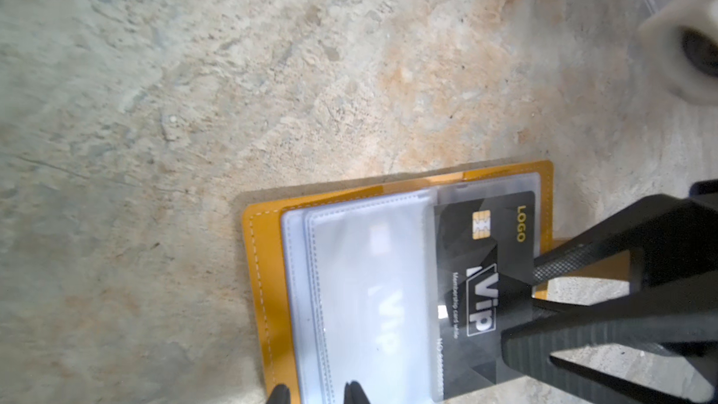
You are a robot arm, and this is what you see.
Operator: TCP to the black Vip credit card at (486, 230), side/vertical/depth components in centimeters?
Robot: Right: 7.3 centimeters, up: 2.7 centimeters, forward: 5.2 centimeters
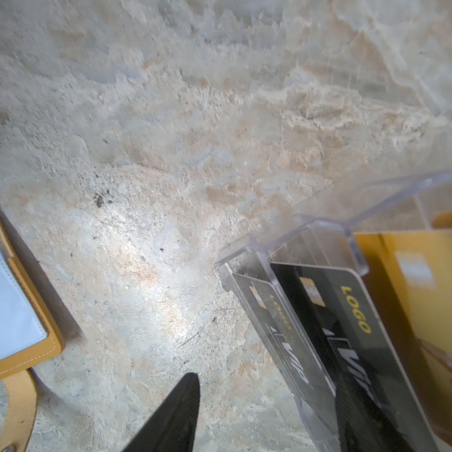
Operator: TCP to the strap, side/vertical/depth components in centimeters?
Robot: Left: 15.7 centimeters, down: 8.4 centimeters, forward: 3.0 centimeters
